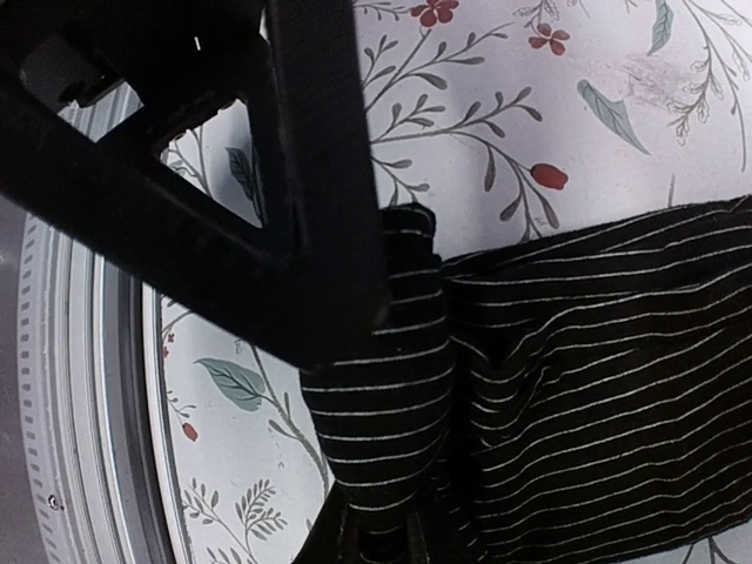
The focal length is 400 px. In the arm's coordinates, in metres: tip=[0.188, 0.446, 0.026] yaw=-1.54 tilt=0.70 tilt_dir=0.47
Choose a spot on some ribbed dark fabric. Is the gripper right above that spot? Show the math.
Ribbed dark fabric: at (555, 384)
Spot straight below the gripper: (383, 484)
Error right in the picture ~ 0.044 m
Error up in the picture ~ 0.024 m
Picture right, in the arm's axes = (cos(yaw), sin(yaw)) = (cos(-1.54), sin(-1.54)) = (0.031, -1.000)
Picture up, in the arm's axes = (-sin(yaw), cos(yaw)) = (1.000, 0.031)
Move = error right * picture right + error up * picture up = 0.044 * (0.031, -1.000) + 0.024 * (1.000, 0.031) = (0.025, -0.043) m
New position = tip + move = (0.188, 0.446) + (0.025, -0.043) = (0.213, 0.403) m
Length of the move = sqrt(0.025**2 + (-0.043)**2) = 0.050 m
Lined up (within 0.02 m)? 0.050 >= 0.02, so no
